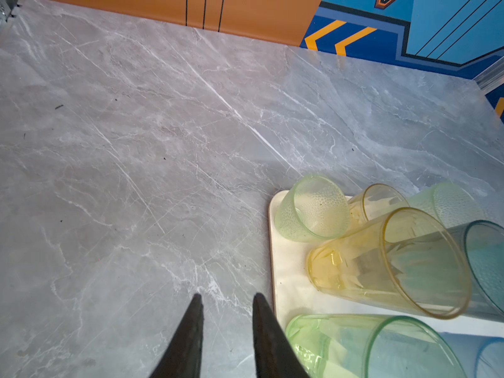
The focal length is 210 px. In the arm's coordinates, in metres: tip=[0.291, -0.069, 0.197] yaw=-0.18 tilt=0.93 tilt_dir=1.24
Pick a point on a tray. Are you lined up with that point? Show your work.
Tray: at (298, 298)
Going straight down, the gripper lands at: (195, 300)
Error right in the picture ~ 0.134 m
Error up in the picture ~ 0.001 m
Picture right, in the arm's axes = (cos(yaw), sin(yaw)) = (cos(-0.18), sin(-0.18)) = (0.984, -0.179)
Picture up, in the arm's axes = (-sin(yaw), cos(yaw)) = (0.179, 0.984)
Move = error right * picture right + error up * picture up = 0.134 * (0.984, -0.179) + 0.001 * (0.179, 0.984) = (0.132, -0.023) m
Goal = tip + move = (0.291, -0.069) + (0.132, -0.023) = (0.423, -0.092) m
Distance to move = sqrt(0.132**2 + (-0.023)**2) = 0.134 m
Lined up (within 0.02 m)? 0.134 >= 0.02, so no
